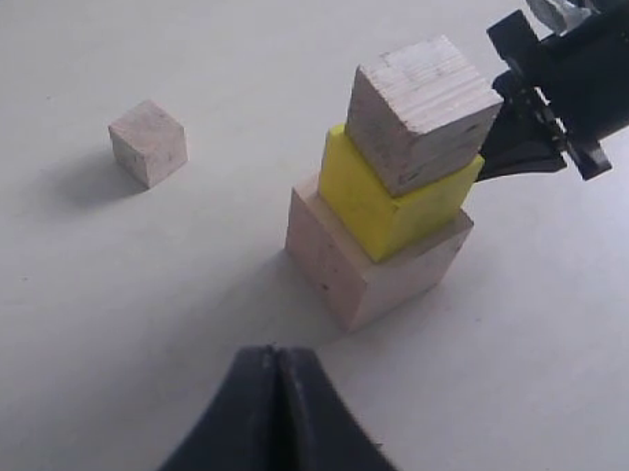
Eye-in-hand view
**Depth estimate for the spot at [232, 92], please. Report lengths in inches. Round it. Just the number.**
22

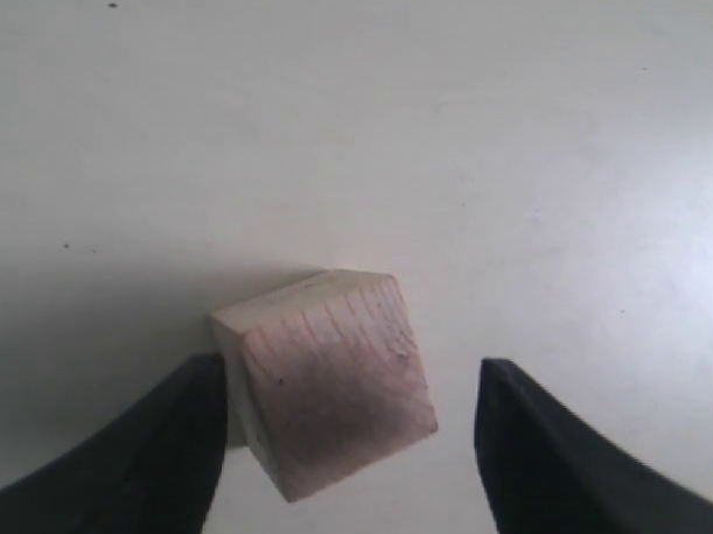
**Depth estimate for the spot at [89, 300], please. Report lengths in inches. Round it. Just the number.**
6

